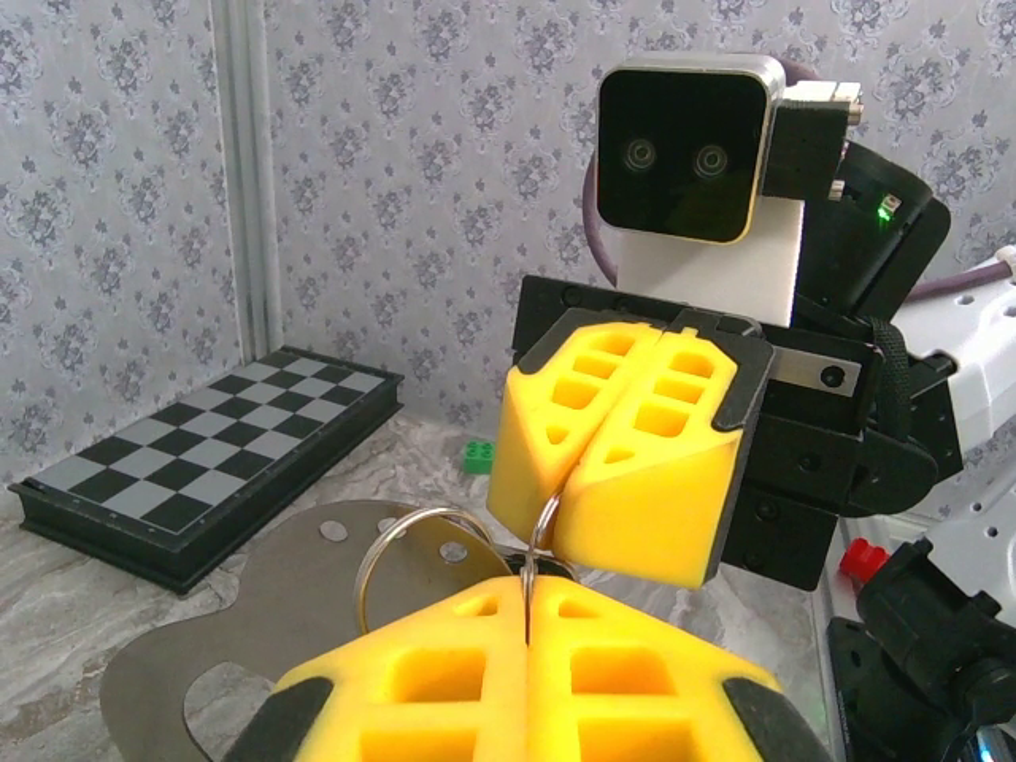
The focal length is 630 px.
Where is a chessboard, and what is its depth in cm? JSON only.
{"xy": [164, 496], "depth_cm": 52.7}
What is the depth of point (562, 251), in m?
0.71
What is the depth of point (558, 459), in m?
0.11
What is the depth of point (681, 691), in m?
0.06
